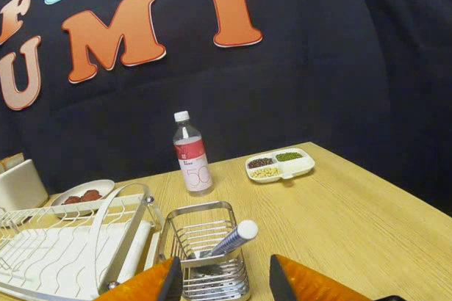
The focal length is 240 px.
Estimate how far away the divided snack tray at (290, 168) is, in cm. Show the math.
True span ~ 15.3 cm
Opposite edges: (246, 173), (312, 157)
Span in the image = sqrt((312 - 246)**2 + (173 - 157)**2) = 68 px
Distance from the camera = focal length * true span / span in the image = 240 * 15.3 / 68 = 54.0 cm
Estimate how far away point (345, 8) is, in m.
0.582
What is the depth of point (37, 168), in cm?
72.4
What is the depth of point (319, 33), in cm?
62.2
